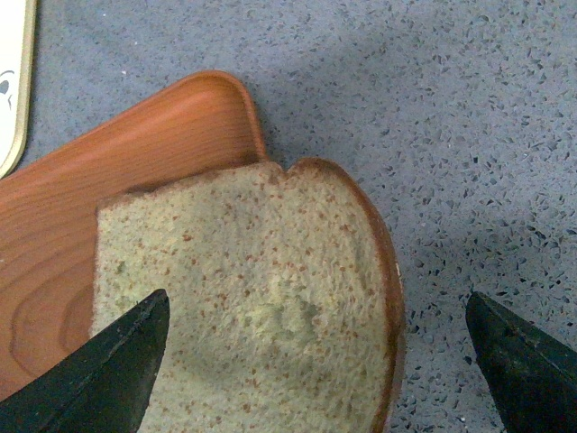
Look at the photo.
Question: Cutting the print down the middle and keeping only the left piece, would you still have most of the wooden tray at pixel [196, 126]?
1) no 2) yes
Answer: 2)

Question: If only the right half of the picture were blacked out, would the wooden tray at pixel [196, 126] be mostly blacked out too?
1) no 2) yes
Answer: 1)

